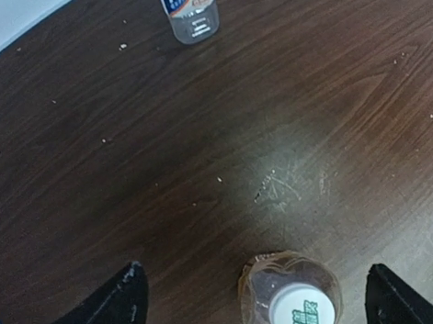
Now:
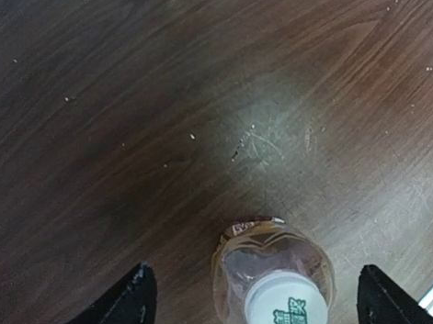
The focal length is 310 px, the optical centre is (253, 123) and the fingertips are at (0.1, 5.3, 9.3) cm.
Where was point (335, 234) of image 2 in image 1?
[346, 267]
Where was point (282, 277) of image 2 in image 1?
[299, 286]
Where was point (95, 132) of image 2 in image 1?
[130, 172]
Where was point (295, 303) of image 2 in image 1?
[309, 305]
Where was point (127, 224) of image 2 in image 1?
[158, 255]
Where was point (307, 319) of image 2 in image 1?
[318, 318]
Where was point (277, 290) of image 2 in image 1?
[295, 295]
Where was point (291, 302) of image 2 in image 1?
[306, 304]
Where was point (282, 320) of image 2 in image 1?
[299, 318]
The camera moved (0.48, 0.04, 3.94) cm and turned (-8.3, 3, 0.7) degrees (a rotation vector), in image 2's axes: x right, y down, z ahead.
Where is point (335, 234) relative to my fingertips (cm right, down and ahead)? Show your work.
Match in image 1: (346, 267)
Lens distortion: too large to triangulate
Depth: about 27.8 cm
Right of the camera: about 7.8 cm
Down from the camera: about 10.7 cm
From the fingertips = (right, down, depth) - fingertips = (7.8, 10.7, 27.8) - (0.1, 5.3, 9.3) = (7.7, 5.4, 18.5) cm
Would the fingertips close on that exact spot? no
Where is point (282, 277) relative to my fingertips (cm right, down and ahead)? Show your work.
Match in image 1: (299, 286)
Lens distortion: too large to triangulate
Depth: about 9.9 cm
Right of the camera: about 1.0 cm
Down from the camera: about 5.4 cm
From the fingertips = (right, down, depth) - fingertips = (1.0, 5.4, 9.9) - (0.1, 5.3, 9.3) = (0.9, 0.1, 0.6) cm
Would the fingertips close on that exact spot? maybe
